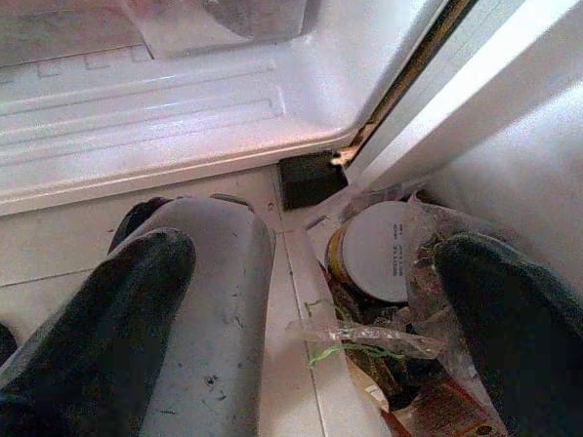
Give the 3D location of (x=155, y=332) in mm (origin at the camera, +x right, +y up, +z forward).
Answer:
(-27, -22, 78)

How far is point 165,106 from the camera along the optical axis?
37.7cm

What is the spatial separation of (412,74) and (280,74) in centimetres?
16.5

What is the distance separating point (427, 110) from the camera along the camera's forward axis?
20.8 centimetres

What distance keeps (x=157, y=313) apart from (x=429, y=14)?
0.696 ft

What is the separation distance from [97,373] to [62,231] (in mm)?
483

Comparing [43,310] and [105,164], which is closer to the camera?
[105,164]

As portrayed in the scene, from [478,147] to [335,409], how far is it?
0.38 metres

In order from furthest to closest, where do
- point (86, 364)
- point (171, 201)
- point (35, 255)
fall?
point (35, 255) → point (171, 201) → point (86, 364)

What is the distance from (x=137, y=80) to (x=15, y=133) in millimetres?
125

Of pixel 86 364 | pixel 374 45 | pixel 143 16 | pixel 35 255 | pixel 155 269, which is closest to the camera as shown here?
pixel 86 364

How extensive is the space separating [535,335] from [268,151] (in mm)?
348

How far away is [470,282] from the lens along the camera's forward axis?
0.294 feet

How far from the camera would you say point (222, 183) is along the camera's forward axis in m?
0.48

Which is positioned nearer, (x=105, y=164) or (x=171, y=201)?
(x=171, y=201)

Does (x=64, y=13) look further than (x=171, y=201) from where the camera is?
Yes

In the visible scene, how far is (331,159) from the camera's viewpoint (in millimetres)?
440

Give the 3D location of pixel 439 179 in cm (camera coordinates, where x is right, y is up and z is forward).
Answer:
(11.4, 3.0, 30.3)

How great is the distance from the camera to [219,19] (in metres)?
0.36

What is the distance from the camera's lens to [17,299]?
0.48 meters

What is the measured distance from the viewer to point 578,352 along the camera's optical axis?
2.49 inches

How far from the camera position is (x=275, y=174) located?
49.9 centimetres

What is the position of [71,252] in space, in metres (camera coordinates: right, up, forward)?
(-0.272, -0.041, 0.484)
